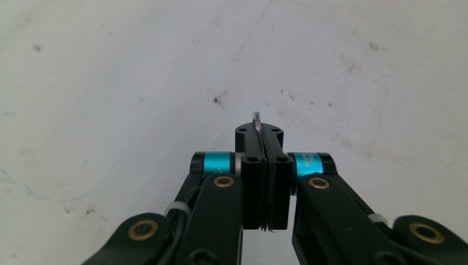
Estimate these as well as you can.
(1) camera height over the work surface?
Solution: 0.166 metres
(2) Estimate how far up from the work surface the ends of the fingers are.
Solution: 0.058 metres
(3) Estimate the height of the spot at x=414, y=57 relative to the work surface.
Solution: 0.000 metres
